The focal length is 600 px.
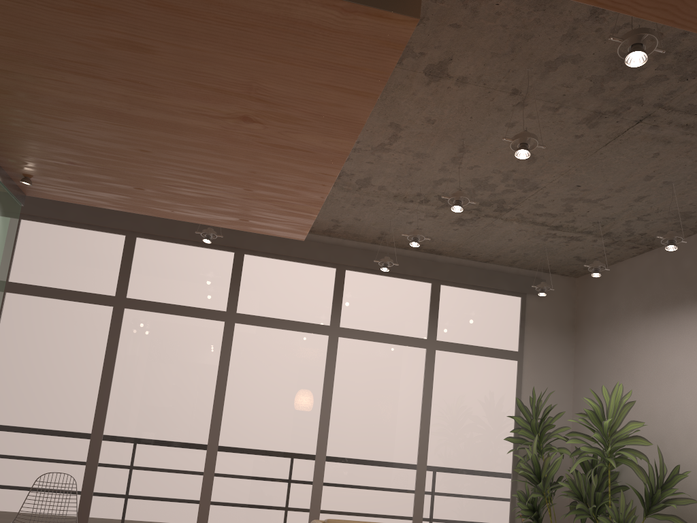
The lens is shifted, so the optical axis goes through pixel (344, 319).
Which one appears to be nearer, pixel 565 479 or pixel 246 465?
pixel 246 465

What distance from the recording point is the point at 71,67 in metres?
2.02

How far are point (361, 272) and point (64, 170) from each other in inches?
139

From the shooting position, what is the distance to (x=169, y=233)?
5724 mm

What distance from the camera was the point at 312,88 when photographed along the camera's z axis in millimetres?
1992

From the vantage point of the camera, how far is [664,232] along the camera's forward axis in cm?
503

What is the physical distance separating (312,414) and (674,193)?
11.7 feet

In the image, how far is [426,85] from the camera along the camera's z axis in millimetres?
3274

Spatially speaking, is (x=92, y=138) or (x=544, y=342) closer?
(x=92, y=138)

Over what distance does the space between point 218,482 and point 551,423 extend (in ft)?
10.4

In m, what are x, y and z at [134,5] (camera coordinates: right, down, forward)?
(-0.58, -0.87, 1.67)

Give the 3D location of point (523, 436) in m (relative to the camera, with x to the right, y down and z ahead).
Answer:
(1.70, 1.10, 5.67)

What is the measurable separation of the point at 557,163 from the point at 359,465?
10.8ft

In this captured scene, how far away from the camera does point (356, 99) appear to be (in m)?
2.03

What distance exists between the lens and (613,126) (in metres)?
3.49

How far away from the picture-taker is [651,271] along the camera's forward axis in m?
5.46

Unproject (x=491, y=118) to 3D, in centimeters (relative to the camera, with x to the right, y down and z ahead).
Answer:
(87, -119, 354)

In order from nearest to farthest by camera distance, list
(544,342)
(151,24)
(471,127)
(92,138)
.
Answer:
(151,24)
(92,138)
(471,127)
(544,342)

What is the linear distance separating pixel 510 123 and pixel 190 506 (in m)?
4.16

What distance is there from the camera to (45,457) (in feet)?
17.2

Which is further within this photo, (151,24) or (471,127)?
(471,127)

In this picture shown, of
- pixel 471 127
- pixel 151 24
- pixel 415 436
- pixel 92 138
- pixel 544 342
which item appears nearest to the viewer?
pixel 151 24

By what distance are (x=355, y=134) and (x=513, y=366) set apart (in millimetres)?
4550
